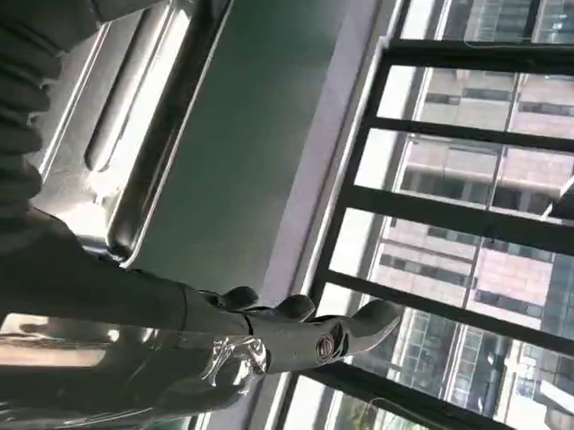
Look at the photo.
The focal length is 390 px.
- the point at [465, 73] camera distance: 2.5 meters
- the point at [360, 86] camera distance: 2.5 meters
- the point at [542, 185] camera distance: 2.2 meters
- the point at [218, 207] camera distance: 0.6 meters
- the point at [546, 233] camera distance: 2.1 meters
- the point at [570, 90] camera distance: 2.2 meters
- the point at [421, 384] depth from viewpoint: 2.2 meters
